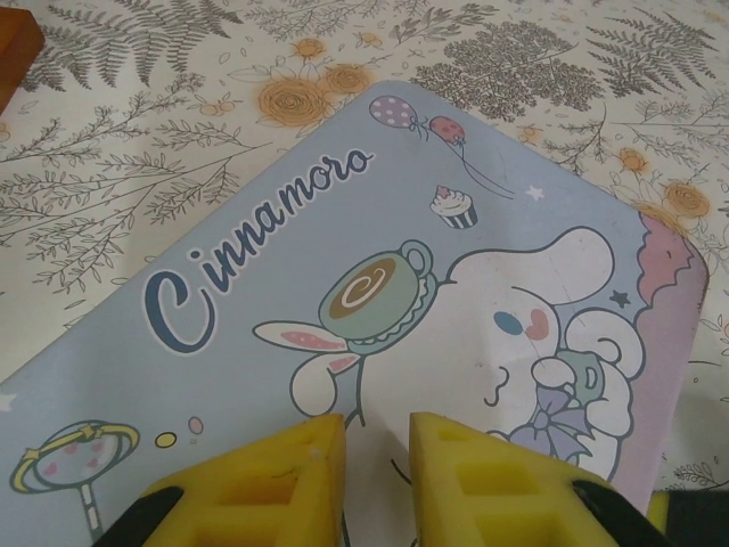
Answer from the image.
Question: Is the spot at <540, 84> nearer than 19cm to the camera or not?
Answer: no

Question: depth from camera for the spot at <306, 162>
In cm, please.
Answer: 13.2cm

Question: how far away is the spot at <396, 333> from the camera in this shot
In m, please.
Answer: 0.111m

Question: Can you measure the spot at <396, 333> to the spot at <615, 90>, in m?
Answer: 0.303m

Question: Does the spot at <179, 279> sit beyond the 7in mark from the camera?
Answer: no

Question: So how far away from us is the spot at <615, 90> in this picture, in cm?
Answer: 31.5cm

